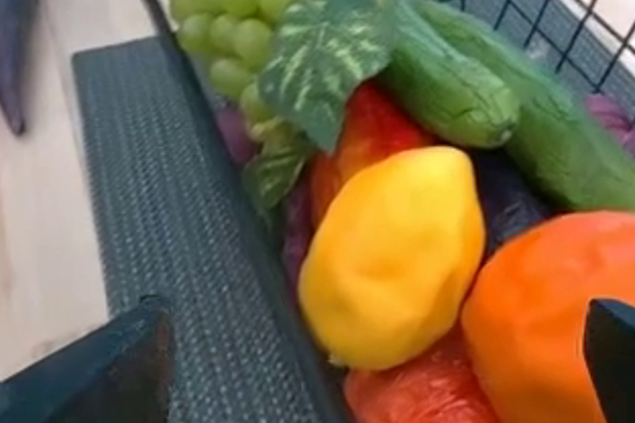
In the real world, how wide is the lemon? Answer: 52 millimeters
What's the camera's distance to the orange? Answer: 181 millimeters
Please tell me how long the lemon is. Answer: 77 millimeters
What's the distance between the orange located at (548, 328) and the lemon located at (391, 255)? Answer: 50 millimeters
